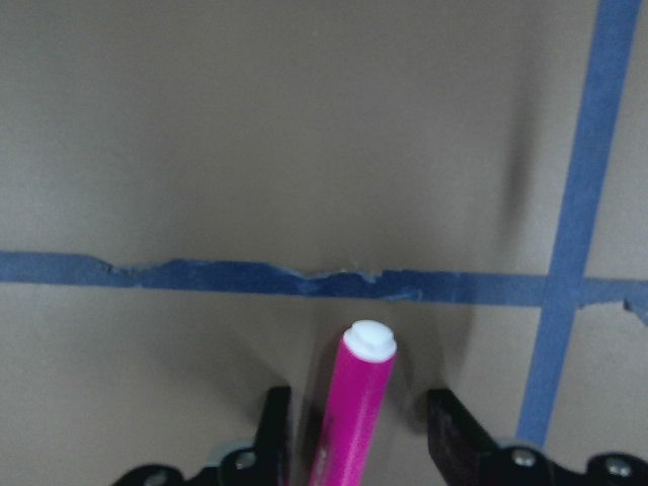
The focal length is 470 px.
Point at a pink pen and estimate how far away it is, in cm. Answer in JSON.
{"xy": [360, 404], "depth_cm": 13.6}
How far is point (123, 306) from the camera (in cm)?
14.2
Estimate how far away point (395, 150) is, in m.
0.124
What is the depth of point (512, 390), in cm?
14.7
